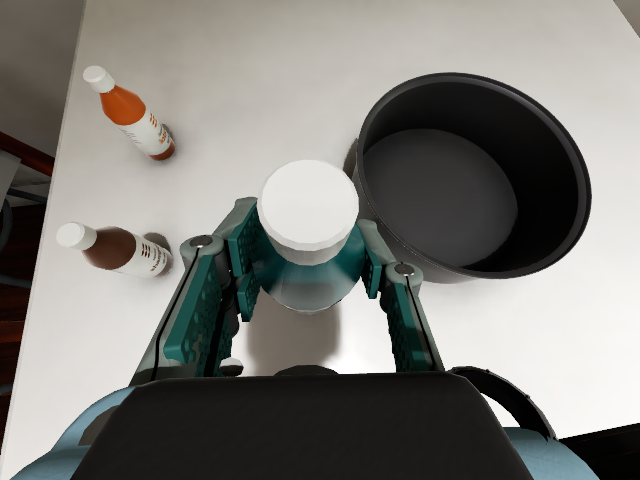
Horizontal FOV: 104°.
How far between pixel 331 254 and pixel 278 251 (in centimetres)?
1.6

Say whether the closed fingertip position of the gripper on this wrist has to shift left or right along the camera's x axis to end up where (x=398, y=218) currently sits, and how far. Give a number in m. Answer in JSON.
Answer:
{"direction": "right", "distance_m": 0.095}

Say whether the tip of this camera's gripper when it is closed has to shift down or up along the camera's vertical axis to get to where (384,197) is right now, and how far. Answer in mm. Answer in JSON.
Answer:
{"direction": "up", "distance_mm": 54}

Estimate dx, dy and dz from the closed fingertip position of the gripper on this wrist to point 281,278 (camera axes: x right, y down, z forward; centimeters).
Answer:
(-0.8, 1.0, -3.7)

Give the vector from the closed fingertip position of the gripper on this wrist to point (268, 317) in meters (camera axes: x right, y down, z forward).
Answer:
(-0.045, 0.073, 0.117)

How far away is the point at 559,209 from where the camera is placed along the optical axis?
0.239 meters

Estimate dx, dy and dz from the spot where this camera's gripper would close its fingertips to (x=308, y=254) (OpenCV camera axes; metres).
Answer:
(0.003, -0.001, -0.067)

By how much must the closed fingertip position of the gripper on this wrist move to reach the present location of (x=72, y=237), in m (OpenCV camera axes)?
(-0.156, -0.006, 0.032)

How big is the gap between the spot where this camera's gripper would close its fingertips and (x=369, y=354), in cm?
16.3

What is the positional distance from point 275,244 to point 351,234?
41 millimetres

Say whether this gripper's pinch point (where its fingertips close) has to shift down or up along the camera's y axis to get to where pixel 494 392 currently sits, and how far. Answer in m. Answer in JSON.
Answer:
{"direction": "down", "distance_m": 0.023}

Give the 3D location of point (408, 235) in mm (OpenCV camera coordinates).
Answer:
(99, -5, 279)

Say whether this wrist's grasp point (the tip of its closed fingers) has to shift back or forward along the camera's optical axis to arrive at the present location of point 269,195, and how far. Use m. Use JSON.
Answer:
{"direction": "back", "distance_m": 0.068}

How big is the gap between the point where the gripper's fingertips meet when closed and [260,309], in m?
0.146

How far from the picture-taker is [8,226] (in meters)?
0.773

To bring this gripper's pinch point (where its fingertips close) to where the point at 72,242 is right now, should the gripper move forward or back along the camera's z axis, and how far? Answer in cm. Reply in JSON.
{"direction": "forward", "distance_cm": 3.1}

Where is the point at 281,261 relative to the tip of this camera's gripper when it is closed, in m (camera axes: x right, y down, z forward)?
(-0.008, 0.003, -0.043)

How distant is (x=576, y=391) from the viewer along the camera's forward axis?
0.790ft

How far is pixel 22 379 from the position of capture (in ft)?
0.741

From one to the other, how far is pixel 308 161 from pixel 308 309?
6.3cm
